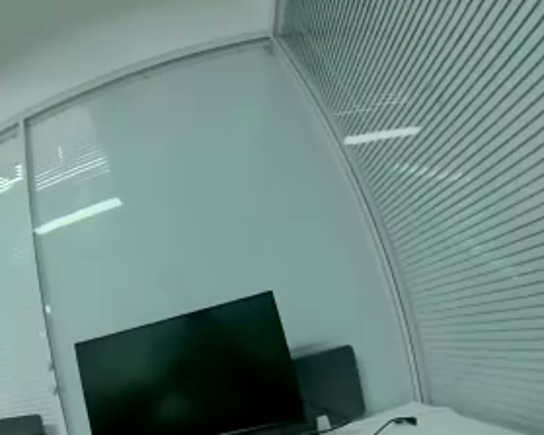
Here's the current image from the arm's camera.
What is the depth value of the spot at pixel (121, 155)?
Its depth is about 1.238 m.
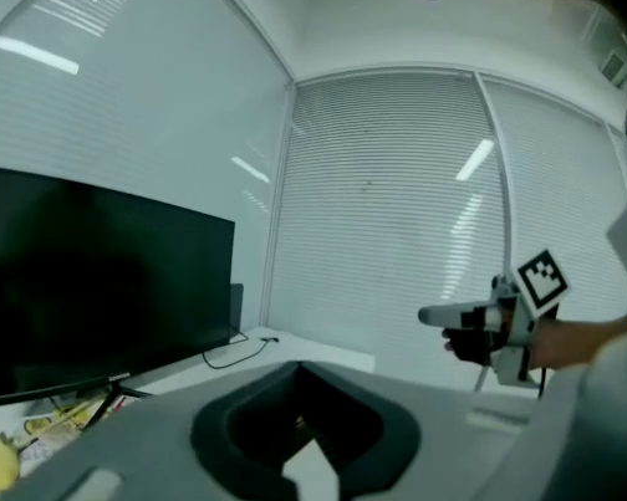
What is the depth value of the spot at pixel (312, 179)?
Its depth is about 1.063 m.
